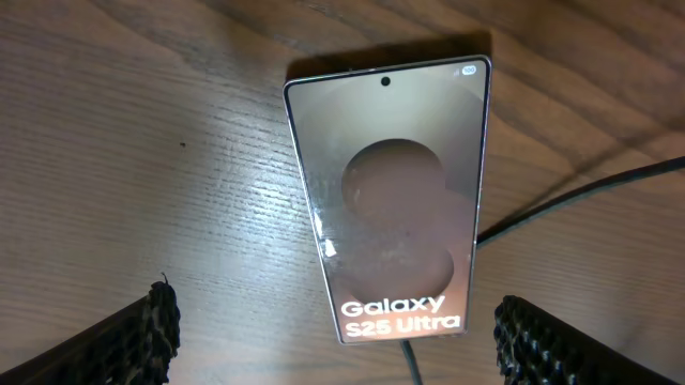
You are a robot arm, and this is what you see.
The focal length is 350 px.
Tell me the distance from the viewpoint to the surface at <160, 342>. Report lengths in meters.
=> 0.090 m.
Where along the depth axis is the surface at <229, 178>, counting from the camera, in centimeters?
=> 15.4 cm.
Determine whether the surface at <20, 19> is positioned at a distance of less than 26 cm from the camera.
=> Yes.
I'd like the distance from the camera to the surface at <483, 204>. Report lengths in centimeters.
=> 17.0 cm.
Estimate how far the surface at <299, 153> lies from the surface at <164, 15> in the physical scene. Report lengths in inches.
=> 2.6 in.
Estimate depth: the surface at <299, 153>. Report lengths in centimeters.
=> 13.8 cm.
